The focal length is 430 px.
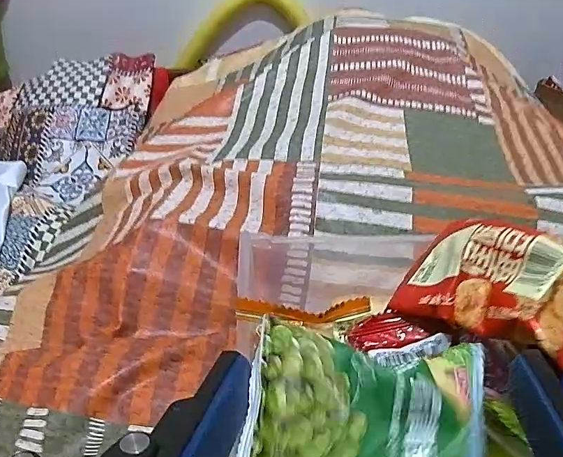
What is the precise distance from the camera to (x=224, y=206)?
33.7 cm

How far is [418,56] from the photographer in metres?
0.507

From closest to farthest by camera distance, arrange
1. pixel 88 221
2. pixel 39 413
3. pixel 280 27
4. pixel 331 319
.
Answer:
pixel 331 319
pixel 39 413
pixel 88 221
pixel 280 27

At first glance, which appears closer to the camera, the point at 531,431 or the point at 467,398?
the point at 531,431

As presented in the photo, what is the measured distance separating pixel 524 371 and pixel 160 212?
0.289 m

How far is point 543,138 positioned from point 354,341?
16.52 inches

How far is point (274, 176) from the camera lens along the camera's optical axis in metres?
0.355

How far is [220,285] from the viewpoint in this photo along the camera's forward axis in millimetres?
291

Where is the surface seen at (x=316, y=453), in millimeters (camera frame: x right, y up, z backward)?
(7, -61, -106)

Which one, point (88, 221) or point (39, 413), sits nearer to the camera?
point (39, 413)

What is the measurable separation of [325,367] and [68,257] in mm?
345

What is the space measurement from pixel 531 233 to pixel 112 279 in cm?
26.1

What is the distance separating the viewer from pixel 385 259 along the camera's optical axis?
12.17 inches

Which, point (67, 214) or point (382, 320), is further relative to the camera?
point (67, 214)

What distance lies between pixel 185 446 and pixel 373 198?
281mm

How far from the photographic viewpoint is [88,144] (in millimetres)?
784

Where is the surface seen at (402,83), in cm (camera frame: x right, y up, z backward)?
(13.6, 17.3, -47.2)

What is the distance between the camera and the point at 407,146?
406 mm

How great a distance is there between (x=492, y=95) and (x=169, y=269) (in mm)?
436

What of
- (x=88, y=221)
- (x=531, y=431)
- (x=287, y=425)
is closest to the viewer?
(x=531, y=431)

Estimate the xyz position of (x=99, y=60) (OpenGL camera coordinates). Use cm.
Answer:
(-42.0, 36.4, -83.8)

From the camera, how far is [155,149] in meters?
0.453

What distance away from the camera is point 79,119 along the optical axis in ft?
2.589
